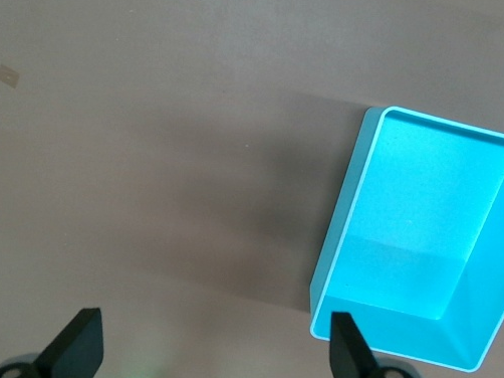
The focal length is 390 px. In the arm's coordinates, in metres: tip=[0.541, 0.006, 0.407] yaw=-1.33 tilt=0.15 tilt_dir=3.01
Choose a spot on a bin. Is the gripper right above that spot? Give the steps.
Bin: at (353, 188)
Going straight down, the gripper lands at: (249, 150)
Offset right in the image ~ 0.131 m
Offset up in the image ~ -0.033 m
Image right, in the arm's axes = (cos(yaw), sin(yaw)) = (cos(-1.33), sin(-1.33)) = (0.238, -0.971)
Image up, in the arm's axes = (-sin(yaw), cos(yaw)) = (0.971, 0.238)
Move = offset right * image right + offset up * image up = 0.131 * (0.238, -0.971) + (-0.033) * (0.971, 0.238) = (-0.001, -0.135) m
New position = tip + move = (0.541, 0.006) + (-0.001, -0.135) = (0.540, -0.129) m
Distance to move = sqrt((-0.001)**2 + (-0.135)**2) = 0.135 m
Lined up (within 0.02 m)? 0.135 >= 0.02, so no
